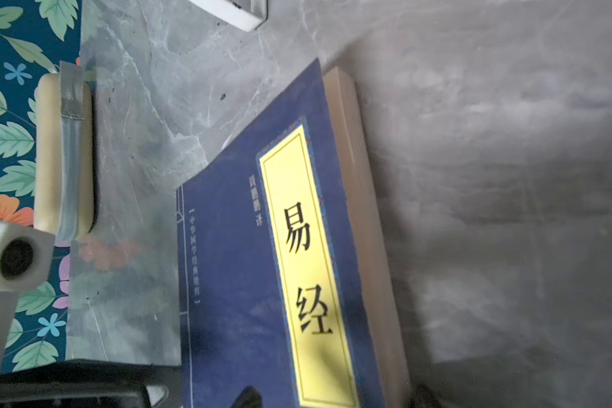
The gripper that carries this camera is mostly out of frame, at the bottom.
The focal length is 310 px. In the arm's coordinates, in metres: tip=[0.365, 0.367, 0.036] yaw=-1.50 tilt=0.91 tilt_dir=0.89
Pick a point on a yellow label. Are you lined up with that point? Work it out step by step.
Yellow label: at (322, 361)
Going straight down, the gripper lands at: (340, 395)
Error right in the image: about -0.007 m
Error up in the image: about 0.009 m
Image right, in the arm's axes = (cos(yaw), sin(yaw)) = (cos(-1.50), sin(-1.50)) = (0.071, -0.997)
Image up, in the arm's axes = (-sin(yaw), cos(yaw)) = (0.997, 0.071)
Move = error right * image right + error up * image up = -0.007 * (0.071, -0.997) + 0.009 * (0.997, 0.071) = (0.008, 0.008) m
Goal = tip + move = (0.365, 0.367) + (0.008, 0.008) = (0.373, 0.375) m
Length of the move = sqrt(0.008^2 + 0.008^2) = 0.011 m
Lined up (within 0.02 m)? 0.011 < 0.02, so yes
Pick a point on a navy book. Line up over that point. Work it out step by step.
Navy book: at (276, 331)
Going straight down, the gripper lands at: (340, 395)
Error right in the image: about -0.032 m
Error up in the image: about 0.013 m
Image right, in the arm's axes = (cos(yaw), sin(yaw)) = (cos(-1.50), sin(-1.50)) = (0.071, -0.997)
Image up, in the arm's axes = (-sin(yaw), cos(yaw)) = (0.997, 0.071)
Move = error right * image right + error up * image up = -0.032 * (0.071, -0.997) + 0.013 * (0.997, 0.071) = (0.011, 0.033) m
Goal = tip + move = (0.365, 0.367) + (0.011, 0.033) = (0.376, 0.400) m
Length of the move = sqrt(0.011^2 + 0.033^2) = 0.035 m
Lined up already (within 0.02 m)? 0.035 >= 0.02, so no
